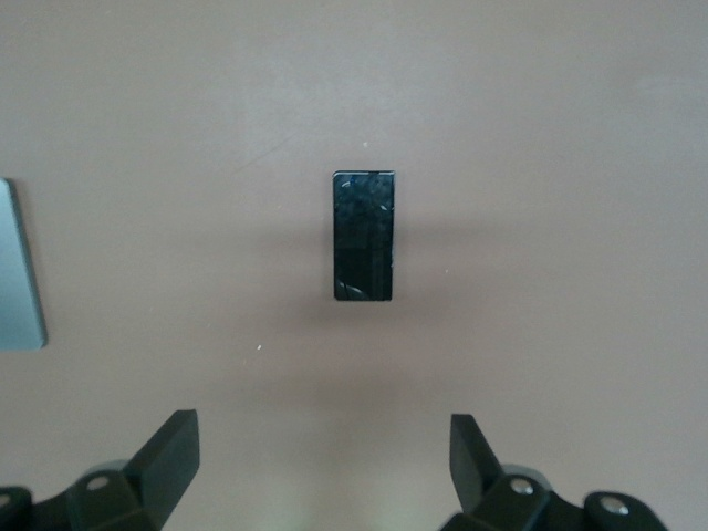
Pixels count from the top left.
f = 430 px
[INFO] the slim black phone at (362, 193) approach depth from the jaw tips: 34.8cm.
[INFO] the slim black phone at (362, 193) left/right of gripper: Right.
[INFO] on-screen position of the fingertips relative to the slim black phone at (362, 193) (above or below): Below.
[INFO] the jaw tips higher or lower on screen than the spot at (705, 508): Higher.
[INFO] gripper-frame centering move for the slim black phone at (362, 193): Right: 2.0cm; up: 10.6cm.
